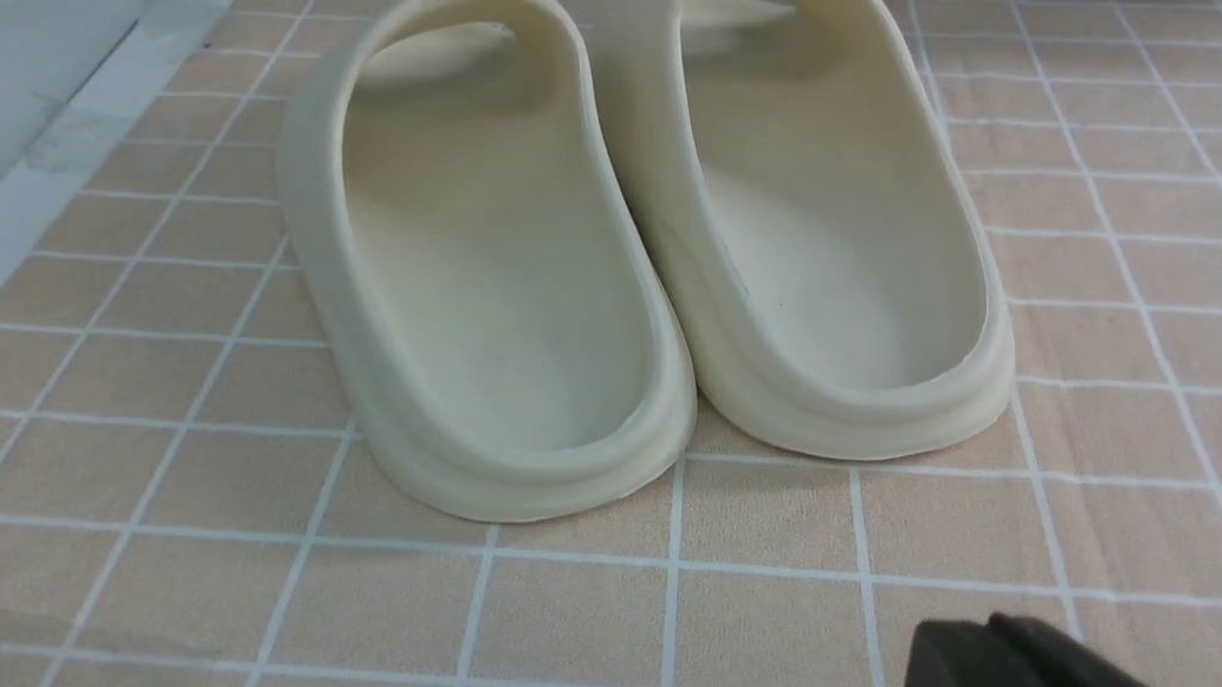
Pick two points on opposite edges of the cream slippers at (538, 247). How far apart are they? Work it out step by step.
Physical size ≈ 19.8 cm
Edges: (309, 288), (956, 174)
Size in the image = √((956 - 309)² + (288 - 174)²) = 657 px
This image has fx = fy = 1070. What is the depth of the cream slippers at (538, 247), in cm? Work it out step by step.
Depth = focal length · physical size / size in the image = 1070 · 19.8 / 657 = 32.2 cm
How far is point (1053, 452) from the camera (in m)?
0.297
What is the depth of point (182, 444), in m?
0.310
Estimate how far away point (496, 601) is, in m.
0.265
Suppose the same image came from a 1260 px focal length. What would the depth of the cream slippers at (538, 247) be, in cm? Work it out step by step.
Depth = focal length · physical size / size in the image = 1260 · 19.8 / 657 = 38.0 cm
